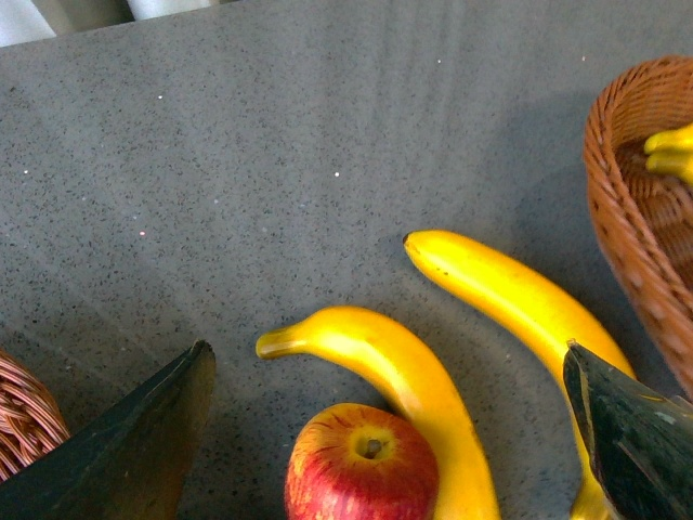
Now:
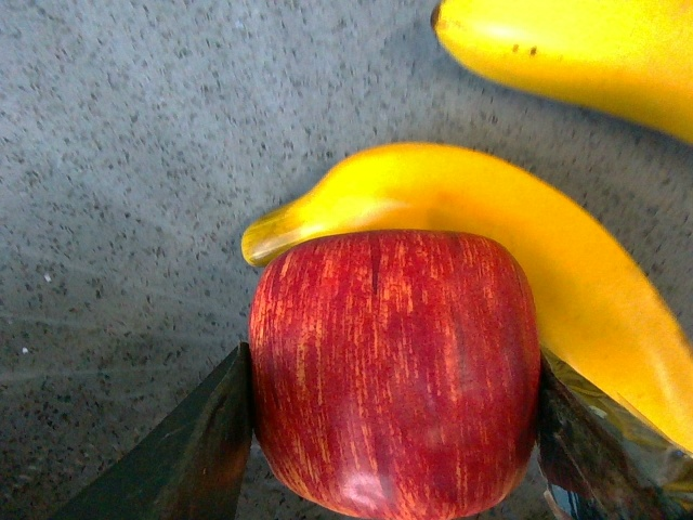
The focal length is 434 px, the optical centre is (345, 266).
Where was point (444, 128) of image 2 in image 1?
[397, 296]
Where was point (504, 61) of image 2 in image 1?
[433, 272]
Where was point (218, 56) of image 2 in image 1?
[285, 219]
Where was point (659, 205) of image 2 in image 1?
[502, 373]
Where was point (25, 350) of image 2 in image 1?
[124, 348]
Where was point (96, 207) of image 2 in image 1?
[191, 280]
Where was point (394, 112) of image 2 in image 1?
[372, 279]
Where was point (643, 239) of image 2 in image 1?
[488, 389]
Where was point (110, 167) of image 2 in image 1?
[207, 261]
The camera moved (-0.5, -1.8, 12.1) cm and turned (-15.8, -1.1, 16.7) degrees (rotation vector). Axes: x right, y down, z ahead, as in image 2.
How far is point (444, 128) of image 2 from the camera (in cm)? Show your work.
In image 1: (397, 296)
Lens distortion: small
Corrected for the turn = (397, 296) rotated by (15.8, 1.1, -16.7) degrees = (396, 158)
Parallax in x = 396 − 444 = -48 px
Pixels from centre = 396 − 345 = 51 px
Depth = (focal length × move right − pixels from centre × move ahead) ÷ parallax = (434 × (-0.5) − 51 × 12.1) ÷ (-48) = (-217 − 617.1) ÷ (-48) = -834.1 ÷ (-48) = 17.4 cm
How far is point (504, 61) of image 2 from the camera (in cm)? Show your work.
In image 1: (433, 272)
Lens distortion: small
Corrected for the turn = (433, 272) rotated by (15.8, 1.1, -16.7) degrees = (426, 123)
Parallax in x = 426 − 504 = -78 px
Pixels from centre = 426 − 345 = 81 px
Depth = (focal length × move right − pixels from centre × move ahead) ÷ parallax = (434 × (-0.5) − 81 × 12.1) ÷ (-78) = (-217 − 980.1) ÷ (-78) = -1197.1 ÷ (-78) = 15.3 cm
